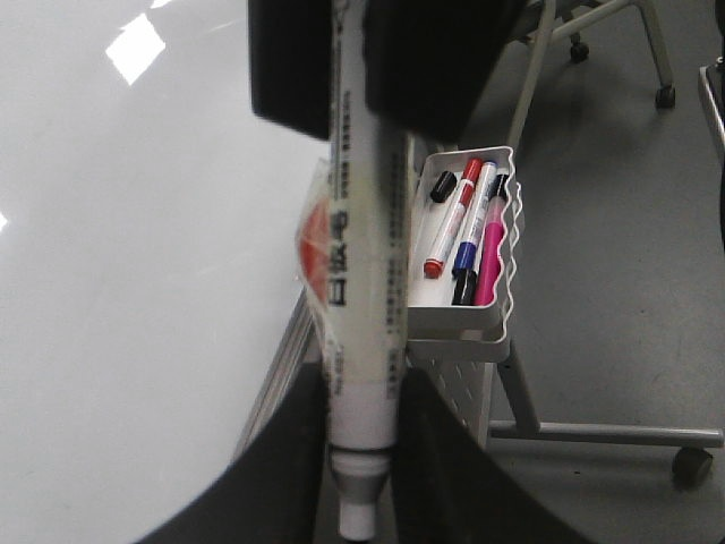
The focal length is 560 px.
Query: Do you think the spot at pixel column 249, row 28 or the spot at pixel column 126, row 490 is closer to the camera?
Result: the spot at pixel column 249, row 28
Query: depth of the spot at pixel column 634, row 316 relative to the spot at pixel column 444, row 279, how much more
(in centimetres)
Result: around 81 centimeters
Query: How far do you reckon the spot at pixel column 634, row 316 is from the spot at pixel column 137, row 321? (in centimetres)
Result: around 128 centimeters
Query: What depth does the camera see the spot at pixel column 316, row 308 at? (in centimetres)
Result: around 11 centimeters
